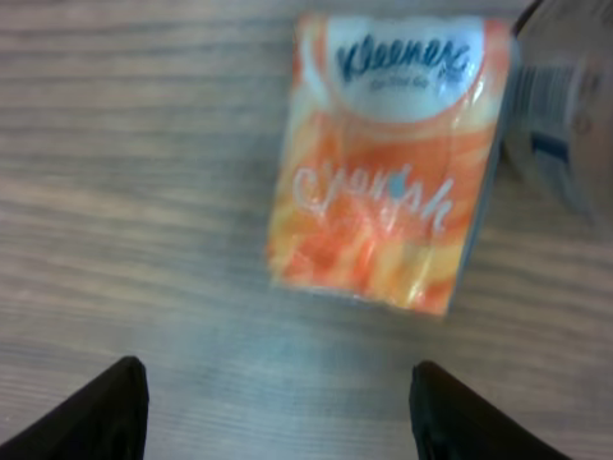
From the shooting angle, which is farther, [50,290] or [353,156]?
[50,290]

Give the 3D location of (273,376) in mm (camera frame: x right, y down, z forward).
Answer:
(-13, 58, 164)

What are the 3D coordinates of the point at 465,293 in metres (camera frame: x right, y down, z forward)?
(0.055, 0.022, 0.146)

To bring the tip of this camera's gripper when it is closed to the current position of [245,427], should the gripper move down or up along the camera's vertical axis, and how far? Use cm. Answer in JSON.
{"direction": "down", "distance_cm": 4.9}

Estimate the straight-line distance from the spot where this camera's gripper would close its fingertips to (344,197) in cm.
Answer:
4.5

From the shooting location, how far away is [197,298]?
15.3cm

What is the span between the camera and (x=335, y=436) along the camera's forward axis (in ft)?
0.569

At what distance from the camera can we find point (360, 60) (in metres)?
0.094

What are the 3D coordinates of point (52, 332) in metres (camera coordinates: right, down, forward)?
(-0.103, 0.042, 0.163)

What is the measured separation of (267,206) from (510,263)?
8.3 centimetres

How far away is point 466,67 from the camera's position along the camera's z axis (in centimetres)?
9.0

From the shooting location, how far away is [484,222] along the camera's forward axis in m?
0.136

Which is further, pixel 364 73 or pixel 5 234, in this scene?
pixel 5 234

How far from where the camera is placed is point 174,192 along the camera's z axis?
13.8 cm

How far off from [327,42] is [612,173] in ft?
0.203

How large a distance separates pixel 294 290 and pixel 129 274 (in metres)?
0.061

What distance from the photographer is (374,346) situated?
15.6cm

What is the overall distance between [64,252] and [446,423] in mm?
139

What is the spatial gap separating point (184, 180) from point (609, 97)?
11.2 cm

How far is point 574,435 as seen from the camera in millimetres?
166

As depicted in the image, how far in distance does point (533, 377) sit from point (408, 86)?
125 mm

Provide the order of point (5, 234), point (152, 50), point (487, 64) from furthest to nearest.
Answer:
point (5, 234)
point (152, 50)
point (487, 64)

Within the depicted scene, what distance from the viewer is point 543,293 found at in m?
0.144

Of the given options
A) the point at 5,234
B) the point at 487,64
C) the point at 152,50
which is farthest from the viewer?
the point at 5,234

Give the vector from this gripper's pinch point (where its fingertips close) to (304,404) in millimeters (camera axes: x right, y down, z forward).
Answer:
(3, 36, 73)

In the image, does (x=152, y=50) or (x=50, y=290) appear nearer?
(x=152, y=50)

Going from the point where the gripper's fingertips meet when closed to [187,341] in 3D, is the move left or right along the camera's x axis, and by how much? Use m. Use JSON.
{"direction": "left", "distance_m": 0.042}
